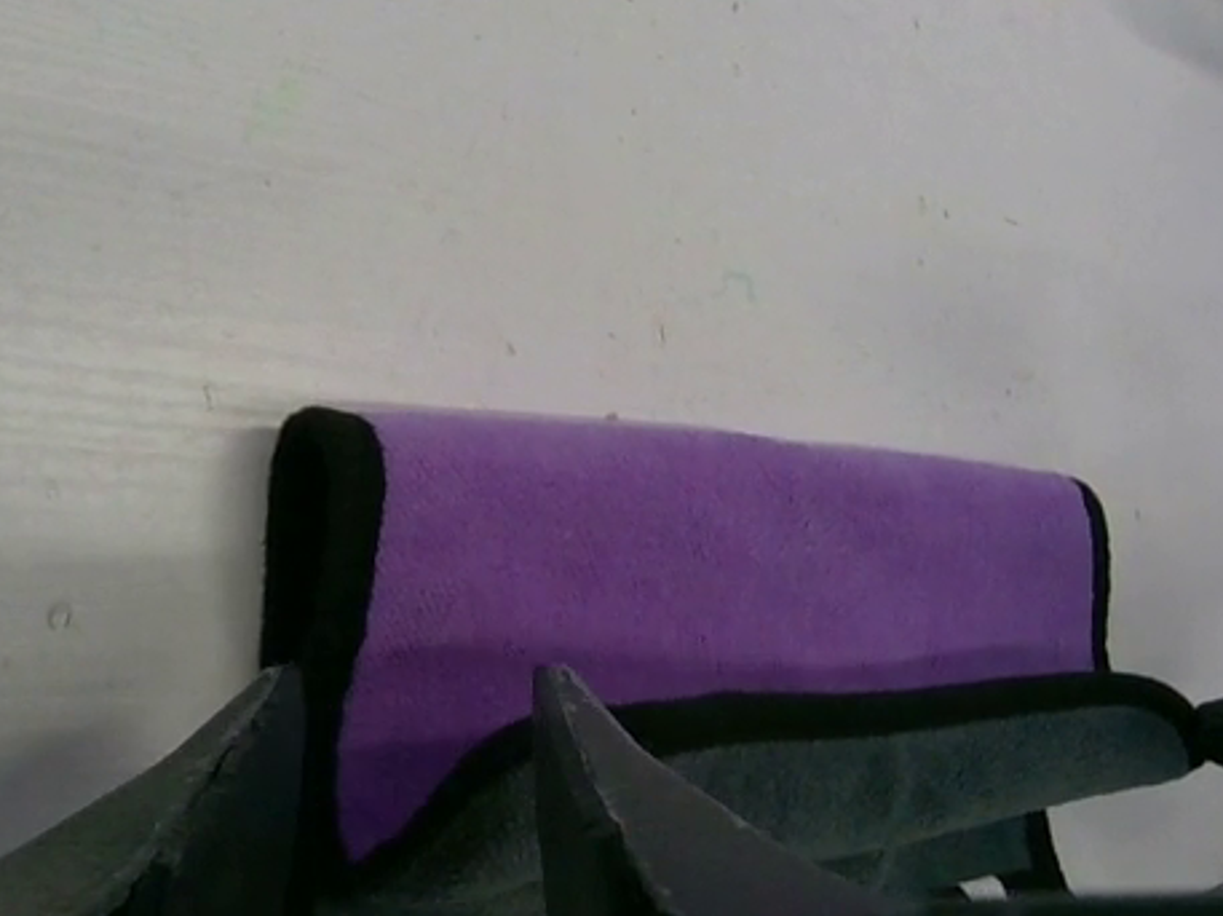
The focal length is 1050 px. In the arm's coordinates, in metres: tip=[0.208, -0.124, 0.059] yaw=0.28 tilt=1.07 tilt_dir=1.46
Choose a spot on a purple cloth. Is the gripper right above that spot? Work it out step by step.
Purple cloth: pixel (654, 561)
Spot straight below the gripper: (261, 662)
Gap right in the picture ≈ 0.085 m
Gap up in the picture ≈ 0.021 m
Picture right, in the arm's axes = (cos(yaw), sin(yaw)) = (cos(0.28), sin(0.28)) = (0.961, 0.276)
Picture up, in the arm's axes = (-sin(yaw), cos(yaw)) = (-0.276, 0.961)
Move = gap right × picture right + gap up × picture up = 0.085 × (0.961, 0.276) + 0.021 × (-0.276, 0.961) = (0.076, 0.044) m
Goal = tip + move = (0.208, -0.124) + (0.076, 0.044) = (0.284, -0.080) m
Distance to move = √(0.076² + 0.044²) = 0.088 m
Lined up (within 0.02 m)? 0.088 ≥ 0.02, so no
